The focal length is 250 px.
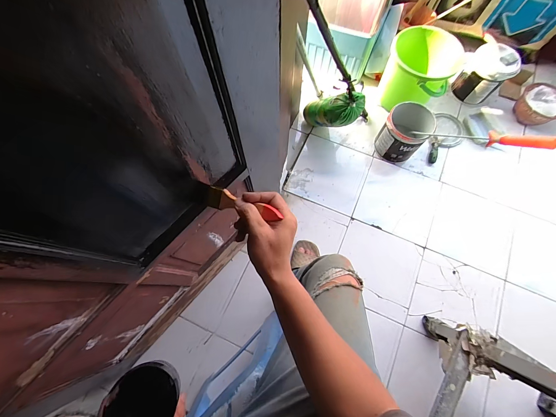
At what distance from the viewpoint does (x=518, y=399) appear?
85.0cm

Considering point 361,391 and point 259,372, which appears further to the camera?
point 259,372

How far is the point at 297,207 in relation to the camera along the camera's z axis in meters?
1.029

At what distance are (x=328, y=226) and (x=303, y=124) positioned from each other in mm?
527

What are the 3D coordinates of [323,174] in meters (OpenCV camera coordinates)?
(0.196, -0.147, 1.086)

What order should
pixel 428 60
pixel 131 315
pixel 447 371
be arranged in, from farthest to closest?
1. pixel 428 60
2. pixel 447 371
3. pixel 131 315

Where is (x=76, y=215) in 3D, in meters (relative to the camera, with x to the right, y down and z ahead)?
(-0.403, 0.014, 0.509)

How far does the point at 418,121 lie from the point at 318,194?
550 millimetres

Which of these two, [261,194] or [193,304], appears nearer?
[261,194]

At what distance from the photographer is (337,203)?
102.8 centimetres

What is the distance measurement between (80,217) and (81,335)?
22.2 centimetres

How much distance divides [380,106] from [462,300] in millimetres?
911

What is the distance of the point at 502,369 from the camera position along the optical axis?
0.594 metres

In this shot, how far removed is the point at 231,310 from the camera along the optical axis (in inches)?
35.70

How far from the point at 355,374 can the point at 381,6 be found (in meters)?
1.311

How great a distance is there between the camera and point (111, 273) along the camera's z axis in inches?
15.85

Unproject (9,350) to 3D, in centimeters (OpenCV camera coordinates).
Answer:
(-37.3, 19.7, 35.4)

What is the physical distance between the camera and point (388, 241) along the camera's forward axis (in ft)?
3.136

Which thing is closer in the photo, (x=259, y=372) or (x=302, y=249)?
(x=259, y=372)

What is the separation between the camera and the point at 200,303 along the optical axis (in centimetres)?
91.1

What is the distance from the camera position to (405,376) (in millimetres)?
821

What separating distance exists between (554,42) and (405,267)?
150.1 centimetres

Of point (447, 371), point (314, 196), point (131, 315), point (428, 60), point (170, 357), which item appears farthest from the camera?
point (428, 60)
